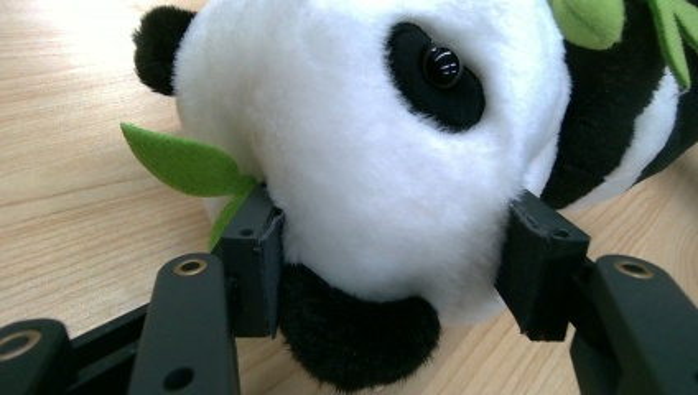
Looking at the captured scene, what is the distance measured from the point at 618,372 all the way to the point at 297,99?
3.31 inches

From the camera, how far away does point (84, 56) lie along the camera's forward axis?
16.3 centimetres

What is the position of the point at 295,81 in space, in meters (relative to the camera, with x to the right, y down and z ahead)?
(-0.013, -0.028, 0.087)

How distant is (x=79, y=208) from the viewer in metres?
0.125

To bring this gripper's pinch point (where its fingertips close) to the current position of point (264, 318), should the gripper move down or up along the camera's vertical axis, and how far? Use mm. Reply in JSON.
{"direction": "down", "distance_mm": 18}

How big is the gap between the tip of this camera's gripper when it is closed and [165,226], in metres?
0.080

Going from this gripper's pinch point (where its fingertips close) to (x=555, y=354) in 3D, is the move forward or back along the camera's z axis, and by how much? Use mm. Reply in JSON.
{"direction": "forward", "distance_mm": 48}

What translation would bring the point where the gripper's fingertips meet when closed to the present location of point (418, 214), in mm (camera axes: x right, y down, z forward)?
(6, -4, -33)

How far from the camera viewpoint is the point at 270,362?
0.119 metres

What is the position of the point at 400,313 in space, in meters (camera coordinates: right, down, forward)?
(0.012, 0.028, 0.086)

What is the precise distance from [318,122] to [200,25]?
4.2cm

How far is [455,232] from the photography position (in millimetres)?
80

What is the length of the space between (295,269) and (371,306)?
0.87 inches

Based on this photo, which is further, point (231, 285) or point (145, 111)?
point (145, 111)

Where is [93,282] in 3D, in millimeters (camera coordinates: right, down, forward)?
(-82, 27, 114)

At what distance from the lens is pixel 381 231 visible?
0.278 ft

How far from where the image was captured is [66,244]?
0.117 metres

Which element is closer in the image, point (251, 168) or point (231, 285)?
point (231, 285)

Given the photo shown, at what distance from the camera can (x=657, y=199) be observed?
281 millimetres

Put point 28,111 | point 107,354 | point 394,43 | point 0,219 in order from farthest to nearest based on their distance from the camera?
point 28,111, point 0,219, point 394,43, point 107,354

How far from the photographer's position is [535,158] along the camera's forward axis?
8.8 cm

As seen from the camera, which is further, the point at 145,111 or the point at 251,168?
the point at 145,111

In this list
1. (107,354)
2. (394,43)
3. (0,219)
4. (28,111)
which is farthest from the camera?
(28,111)

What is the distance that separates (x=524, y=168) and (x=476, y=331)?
96 millimetres

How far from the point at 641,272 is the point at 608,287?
1.0 centimetres

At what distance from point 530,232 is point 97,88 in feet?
0.585

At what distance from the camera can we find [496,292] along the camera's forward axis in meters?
0.091
